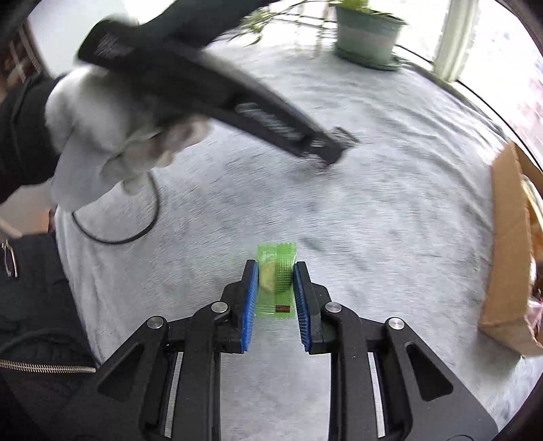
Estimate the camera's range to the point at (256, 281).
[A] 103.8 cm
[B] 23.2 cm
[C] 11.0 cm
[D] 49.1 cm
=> [C]
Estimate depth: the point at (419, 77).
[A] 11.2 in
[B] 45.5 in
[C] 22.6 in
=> [A]
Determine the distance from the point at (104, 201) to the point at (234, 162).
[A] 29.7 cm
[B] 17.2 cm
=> [B]
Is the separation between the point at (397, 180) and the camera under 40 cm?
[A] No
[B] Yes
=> [B]
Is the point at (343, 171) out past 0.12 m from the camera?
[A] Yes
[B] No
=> [A]
